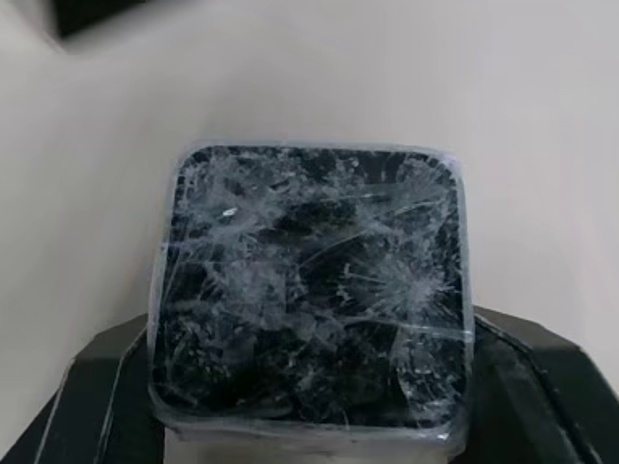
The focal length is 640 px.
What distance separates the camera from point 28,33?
136 millimetres

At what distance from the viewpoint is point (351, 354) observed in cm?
7.7

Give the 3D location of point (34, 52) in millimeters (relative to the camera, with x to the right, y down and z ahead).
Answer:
(-58, -38, 134)

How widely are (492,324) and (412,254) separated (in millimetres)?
14

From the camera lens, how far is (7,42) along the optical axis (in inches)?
5.24

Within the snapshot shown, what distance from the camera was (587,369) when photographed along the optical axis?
73 millimetres

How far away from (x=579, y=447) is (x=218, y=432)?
38mm

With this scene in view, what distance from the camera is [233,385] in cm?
7.5

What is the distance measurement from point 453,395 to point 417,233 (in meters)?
0.021

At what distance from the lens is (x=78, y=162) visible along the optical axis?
0.399 ft

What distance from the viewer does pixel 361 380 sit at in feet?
0.249

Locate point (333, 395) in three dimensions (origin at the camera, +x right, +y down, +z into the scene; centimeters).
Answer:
(0.3, 1.9, 7.5)

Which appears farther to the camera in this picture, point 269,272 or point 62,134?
point 62,134

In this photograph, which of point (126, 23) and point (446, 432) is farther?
point (126, 23)

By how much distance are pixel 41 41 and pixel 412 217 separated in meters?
0.095

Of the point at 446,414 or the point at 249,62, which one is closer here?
the point at 446,414

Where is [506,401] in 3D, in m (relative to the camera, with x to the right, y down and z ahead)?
(0.021, 0.018, 0.070)

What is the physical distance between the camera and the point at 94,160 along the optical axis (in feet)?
0.402

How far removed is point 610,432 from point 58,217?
0.094m

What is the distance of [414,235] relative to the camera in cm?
8.5

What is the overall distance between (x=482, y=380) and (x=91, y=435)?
4.5 cm
